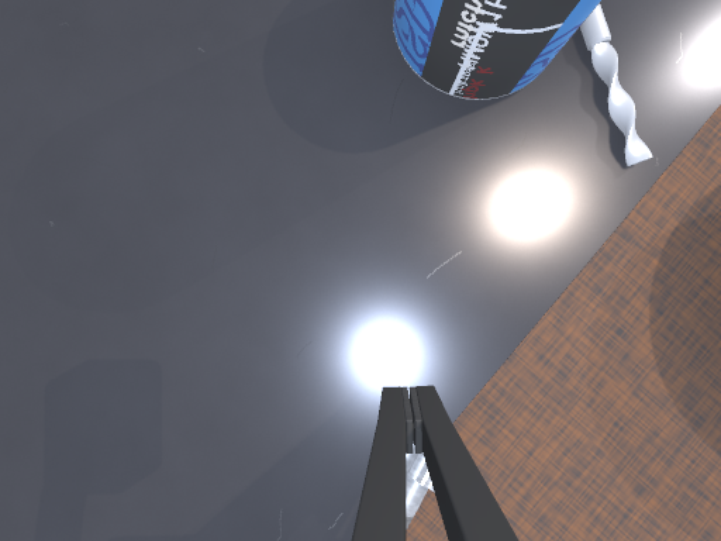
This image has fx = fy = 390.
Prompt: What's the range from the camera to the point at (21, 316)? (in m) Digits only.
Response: 0.164

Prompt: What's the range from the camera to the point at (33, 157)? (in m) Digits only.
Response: 0.168

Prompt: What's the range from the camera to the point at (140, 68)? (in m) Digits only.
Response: 0.171

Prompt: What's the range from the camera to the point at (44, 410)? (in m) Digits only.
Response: 0.162

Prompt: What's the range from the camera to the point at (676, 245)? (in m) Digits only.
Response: 0.167

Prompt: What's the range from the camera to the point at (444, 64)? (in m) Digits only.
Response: 0.149

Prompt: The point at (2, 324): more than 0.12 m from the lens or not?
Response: Yes.

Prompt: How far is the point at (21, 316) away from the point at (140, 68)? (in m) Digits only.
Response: 0.119

